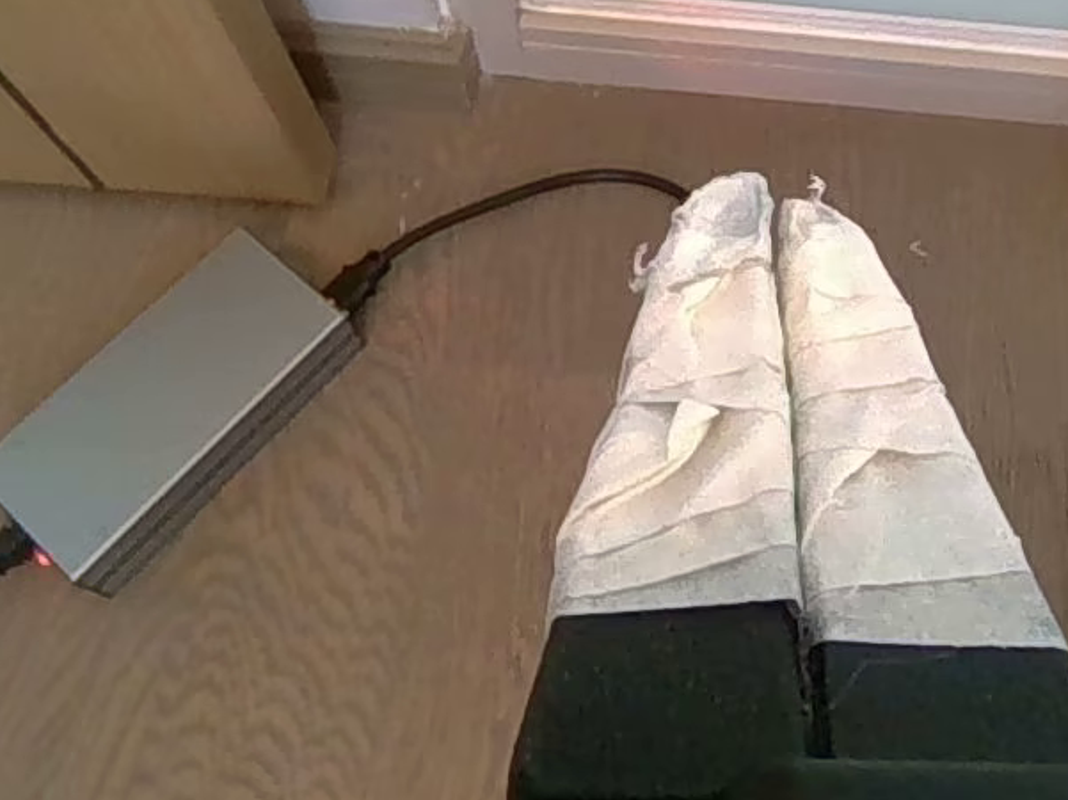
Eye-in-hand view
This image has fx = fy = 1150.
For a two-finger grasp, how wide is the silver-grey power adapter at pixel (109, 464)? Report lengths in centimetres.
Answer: 11.3 cm
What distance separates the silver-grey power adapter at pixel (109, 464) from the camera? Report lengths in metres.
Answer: 0.689 m
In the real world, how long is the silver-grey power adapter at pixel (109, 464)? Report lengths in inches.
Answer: 8.5 in
